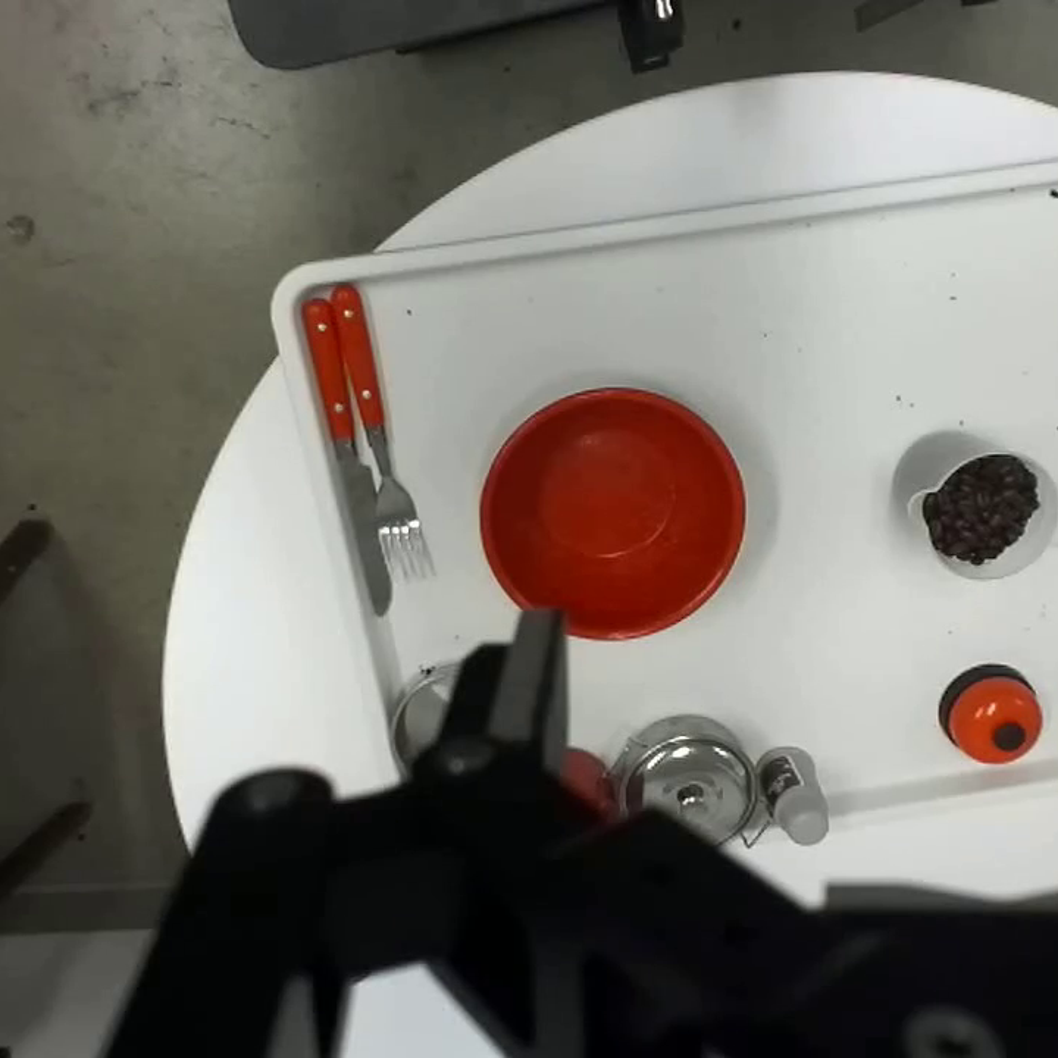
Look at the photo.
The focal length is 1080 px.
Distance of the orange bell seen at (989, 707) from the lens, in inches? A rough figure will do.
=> The camera is 30 in from the orange bell seen at (989, 707).
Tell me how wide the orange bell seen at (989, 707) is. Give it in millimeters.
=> Approximately 69 mm.
